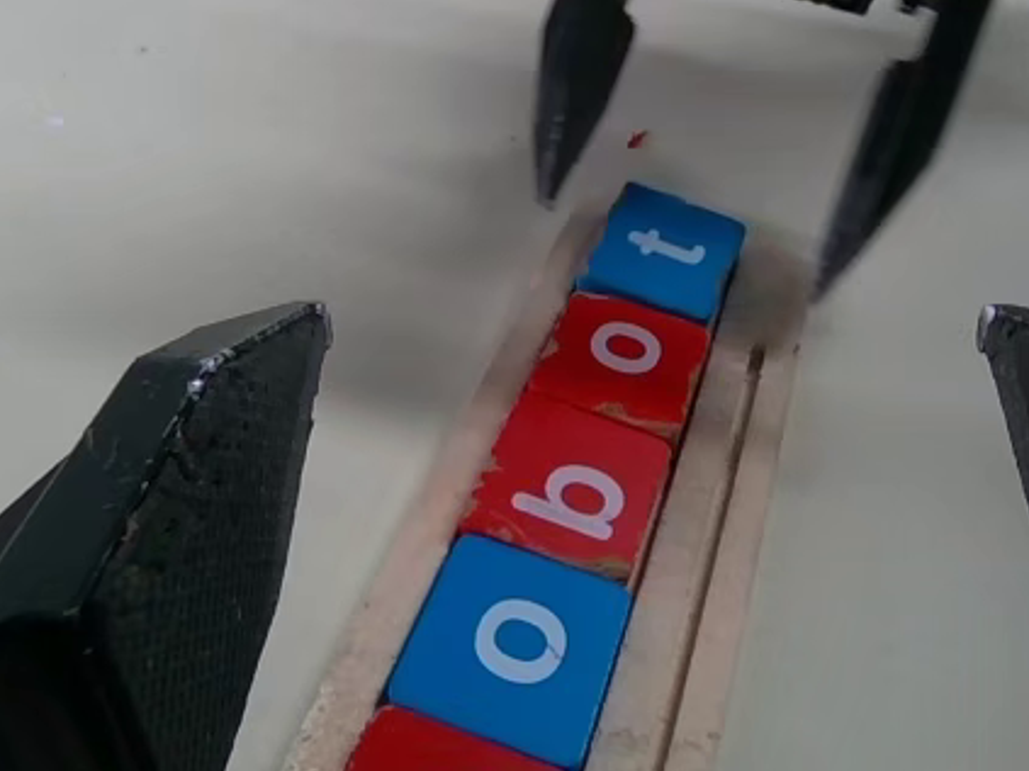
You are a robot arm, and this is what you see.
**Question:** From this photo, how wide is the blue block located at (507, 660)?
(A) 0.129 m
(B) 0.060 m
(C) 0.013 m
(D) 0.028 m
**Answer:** D

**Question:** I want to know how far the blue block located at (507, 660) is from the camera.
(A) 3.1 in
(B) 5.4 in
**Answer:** B

